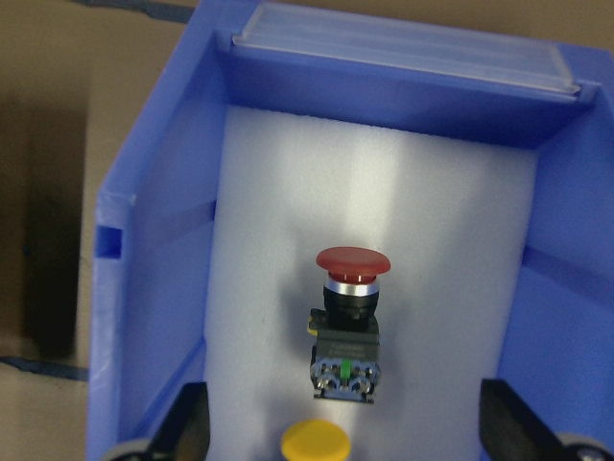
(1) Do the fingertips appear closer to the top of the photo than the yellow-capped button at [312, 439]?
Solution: Yes.
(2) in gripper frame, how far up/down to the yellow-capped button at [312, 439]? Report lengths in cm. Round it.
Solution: Move 7 cm down.
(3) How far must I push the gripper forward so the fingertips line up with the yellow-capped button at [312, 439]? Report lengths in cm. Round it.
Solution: It's 9 cm.
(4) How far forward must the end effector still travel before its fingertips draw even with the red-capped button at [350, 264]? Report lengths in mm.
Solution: Roughly 65 mm ahead of the tips.
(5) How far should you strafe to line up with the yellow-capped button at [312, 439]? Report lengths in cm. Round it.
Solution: Something like 1 cm to the left.
